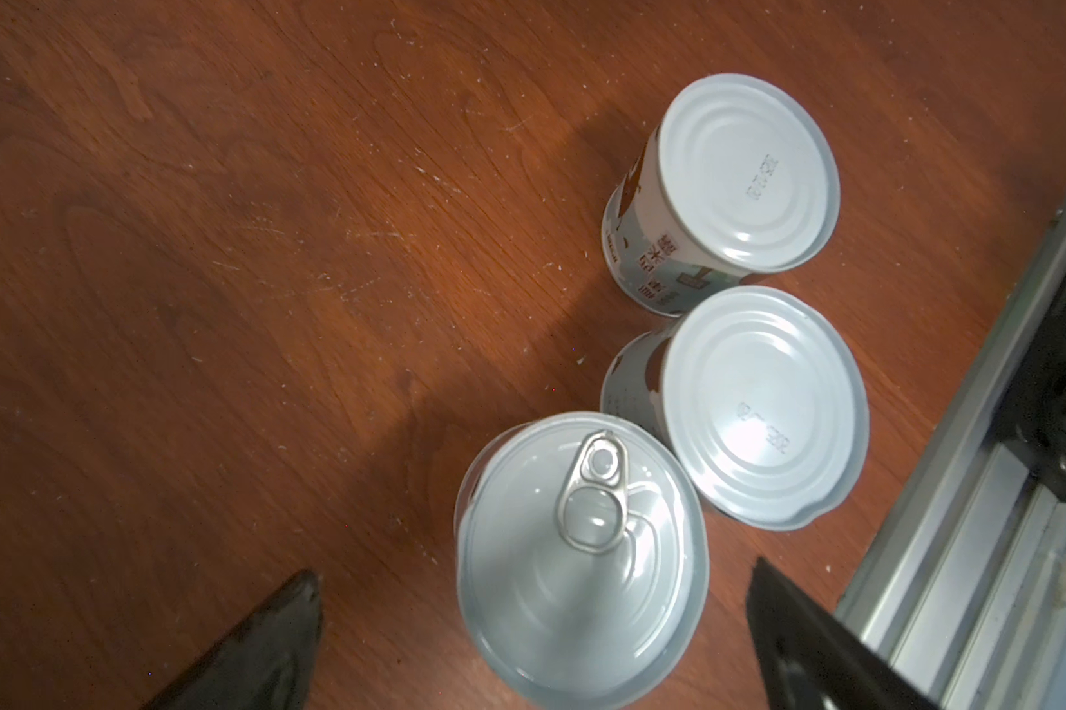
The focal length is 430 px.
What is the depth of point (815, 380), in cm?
14.8
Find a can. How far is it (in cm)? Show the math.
Location: (721, 212)
Opposite edges: (674, 99), (748, 277)
Size in pixels = √((748 − 674)² + (277 − 99)²) = 193 px
Physical size ≈ 6.7 cm
Distance from the camera = focal length × physical size / size in pixels = 430 × 6.7 / 193 = 14.9 cm
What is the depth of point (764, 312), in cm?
14.9
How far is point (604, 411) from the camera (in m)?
0.193
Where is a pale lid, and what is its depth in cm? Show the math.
Location: (747, 161)
Opposite edges: (698, 80), (797, 264)
Size in pixels = √((797 − 698)² + (264 − 80)²) = 209 px
Physical size ≈ 7.4 cm
Distance from the camera = focal length × physical size / size in pixels = 430 × 7.4 / 209 = 15.2 cm
